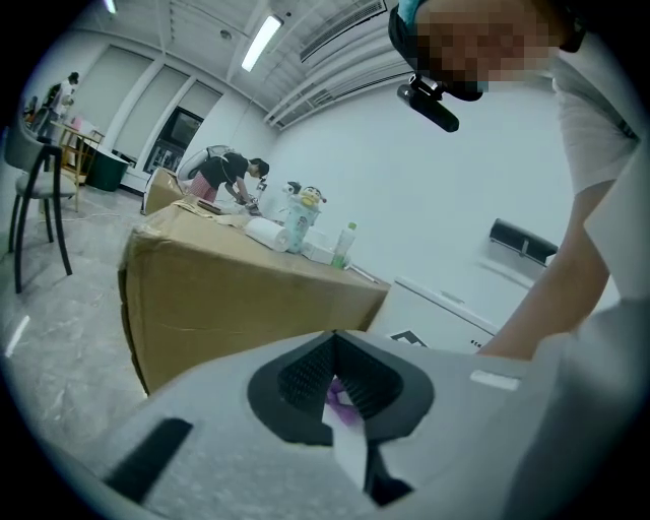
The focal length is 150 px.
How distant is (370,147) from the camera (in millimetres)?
1054

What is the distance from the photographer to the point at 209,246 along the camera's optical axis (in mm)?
161

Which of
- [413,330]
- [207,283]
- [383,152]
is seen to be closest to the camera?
[207,283]

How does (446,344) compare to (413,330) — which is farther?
(413,330)

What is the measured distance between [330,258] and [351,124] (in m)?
1.574

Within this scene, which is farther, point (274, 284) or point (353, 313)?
point (353, 313)

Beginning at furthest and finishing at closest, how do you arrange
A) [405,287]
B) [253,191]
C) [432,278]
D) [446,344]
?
[253,191]
[432,278]
[405,287]
[446,344]

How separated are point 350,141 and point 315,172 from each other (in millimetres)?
462

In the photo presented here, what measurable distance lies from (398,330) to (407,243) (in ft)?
1.507

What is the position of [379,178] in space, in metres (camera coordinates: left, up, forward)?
(-0.330, 0.528, 0.935)

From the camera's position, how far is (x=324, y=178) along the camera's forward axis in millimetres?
1331

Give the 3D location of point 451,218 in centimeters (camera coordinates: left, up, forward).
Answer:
(-57.8, 18.2, 60.8)

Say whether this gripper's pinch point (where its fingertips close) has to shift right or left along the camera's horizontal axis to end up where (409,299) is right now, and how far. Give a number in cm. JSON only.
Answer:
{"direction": "right", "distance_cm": 24.3}

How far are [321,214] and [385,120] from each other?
3.330 ft

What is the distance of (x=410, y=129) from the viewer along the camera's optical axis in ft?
2.754

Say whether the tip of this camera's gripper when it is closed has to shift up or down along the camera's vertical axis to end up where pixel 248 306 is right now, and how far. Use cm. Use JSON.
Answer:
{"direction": "down", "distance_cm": 2.2}

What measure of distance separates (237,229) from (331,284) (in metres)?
0.296

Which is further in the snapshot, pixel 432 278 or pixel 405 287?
pixel 432 278

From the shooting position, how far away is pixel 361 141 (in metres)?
1.142

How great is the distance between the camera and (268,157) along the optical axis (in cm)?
286.3

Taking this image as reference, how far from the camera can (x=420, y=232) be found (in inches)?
27.48

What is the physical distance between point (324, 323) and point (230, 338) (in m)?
0.223

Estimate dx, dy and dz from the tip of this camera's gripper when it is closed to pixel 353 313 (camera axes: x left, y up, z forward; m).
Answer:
(-0.066, -0.120, 0.342)

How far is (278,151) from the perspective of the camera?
8.254 ft

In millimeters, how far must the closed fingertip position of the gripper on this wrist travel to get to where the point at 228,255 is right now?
155

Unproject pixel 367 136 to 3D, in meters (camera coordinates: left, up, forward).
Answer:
(-0.322, 1.042, 1.107)

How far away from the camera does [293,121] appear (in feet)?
8.300
